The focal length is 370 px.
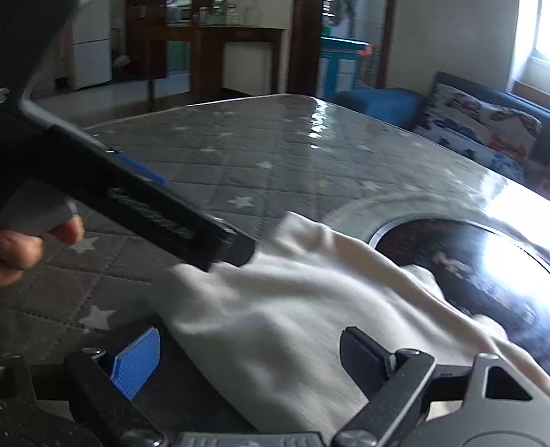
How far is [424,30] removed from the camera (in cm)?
183.9

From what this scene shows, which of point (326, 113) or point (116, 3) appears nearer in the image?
point (326, 113)

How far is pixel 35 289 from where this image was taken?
232 millimetres

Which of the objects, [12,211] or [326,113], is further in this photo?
[326,113]

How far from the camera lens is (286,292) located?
0.226 metres

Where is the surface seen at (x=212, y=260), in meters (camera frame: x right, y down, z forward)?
(-0.025, 0.015, 0.146)

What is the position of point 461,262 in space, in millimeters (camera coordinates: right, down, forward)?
(182, 35, 321)

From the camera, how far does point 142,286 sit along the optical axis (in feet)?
0.821

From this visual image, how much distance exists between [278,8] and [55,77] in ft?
10.159

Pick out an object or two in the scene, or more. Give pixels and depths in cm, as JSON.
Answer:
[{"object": "wooden cabinet", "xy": [210, 45], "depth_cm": 264.1}, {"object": "garment", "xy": [299, 297], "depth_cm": 22.4}]

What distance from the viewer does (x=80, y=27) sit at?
3472 mm

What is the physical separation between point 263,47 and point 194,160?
268.2 cm

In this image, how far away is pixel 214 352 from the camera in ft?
0.616

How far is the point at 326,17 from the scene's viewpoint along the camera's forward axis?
3.568 metres

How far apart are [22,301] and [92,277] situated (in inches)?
2.34

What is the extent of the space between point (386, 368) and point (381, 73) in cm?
240.3

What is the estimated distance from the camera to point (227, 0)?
288.1 centimetres

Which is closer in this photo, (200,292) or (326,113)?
(200,292)
